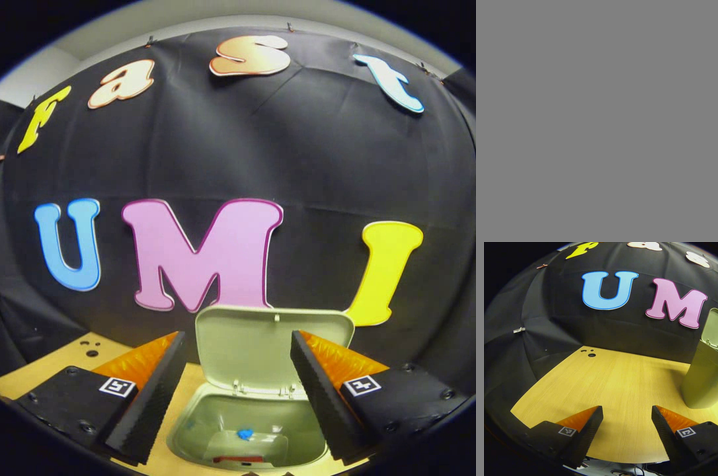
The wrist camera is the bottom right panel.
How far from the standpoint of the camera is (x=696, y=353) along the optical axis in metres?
0.300

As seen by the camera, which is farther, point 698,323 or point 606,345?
point 606,345

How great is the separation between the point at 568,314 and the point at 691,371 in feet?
2.666

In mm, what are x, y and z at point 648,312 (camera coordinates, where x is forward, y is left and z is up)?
(501, -255, 312)

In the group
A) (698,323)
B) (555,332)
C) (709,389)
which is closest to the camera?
(709,389)

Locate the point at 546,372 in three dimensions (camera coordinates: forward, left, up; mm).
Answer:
(783, 463, -119)

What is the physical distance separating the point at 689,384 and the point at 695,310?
50.3 cm

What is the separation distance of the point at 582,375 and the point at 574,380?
2.34 inches

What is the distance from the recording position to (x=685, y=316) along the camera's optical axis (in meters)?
0.414

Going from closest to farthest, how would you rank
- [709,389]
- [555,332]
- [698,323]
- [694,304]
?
[709,389], [694,304], [698,323], [555,332]

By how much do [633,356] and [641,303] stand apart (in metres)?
0.423

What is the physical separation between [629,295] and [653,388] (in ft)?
1.912

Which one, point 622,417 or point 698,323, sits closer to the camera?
point 622,417

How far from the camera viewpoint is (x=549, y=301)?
607 millimetres

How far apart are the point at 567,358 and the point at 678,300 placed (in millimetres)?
805

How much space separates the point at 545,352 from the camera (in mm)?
753

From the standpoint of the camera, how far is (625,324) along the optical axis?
594 mm

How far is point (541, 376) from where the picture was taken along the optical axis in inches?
29.78

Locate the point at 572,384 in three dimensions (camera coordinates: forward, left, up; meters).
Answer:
(0.450, 0.135, -0.127)

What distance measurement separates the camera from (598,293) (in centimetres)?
51.5

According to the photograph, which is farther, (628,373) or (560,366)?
(560,366)

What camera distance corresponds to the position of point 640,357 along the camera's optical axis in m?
0.725

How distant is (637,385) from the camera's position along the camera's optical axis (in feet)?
1.467
